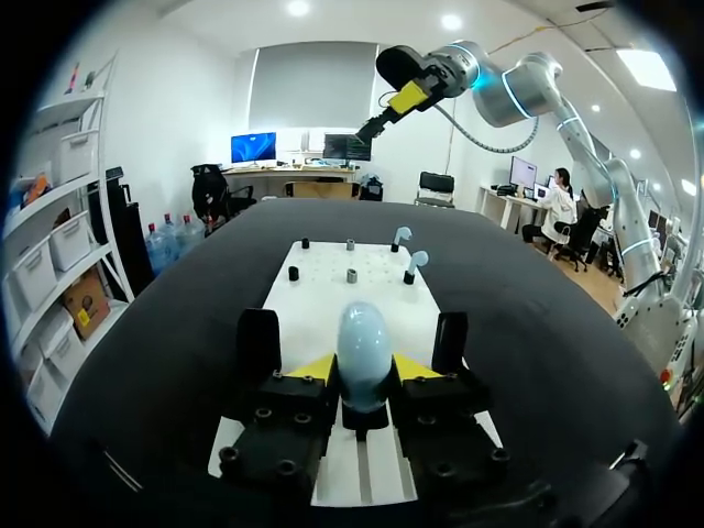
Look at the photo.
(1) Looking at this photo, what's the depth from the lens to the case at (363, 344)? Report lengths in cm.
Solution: About 8.5 cm.
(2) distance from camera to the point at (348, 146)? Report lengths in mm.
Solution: About 2335 mm.
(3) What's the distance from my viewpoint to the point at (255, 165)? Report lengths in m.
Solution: About 2.263 m.
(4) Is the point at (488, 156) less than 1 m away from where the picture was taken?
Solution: No.
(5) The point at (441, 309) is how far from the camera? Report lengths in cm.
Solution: About 21.7 cm.
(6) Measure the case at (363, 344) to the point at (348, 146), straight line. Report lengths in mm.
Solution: About 2648 mm.
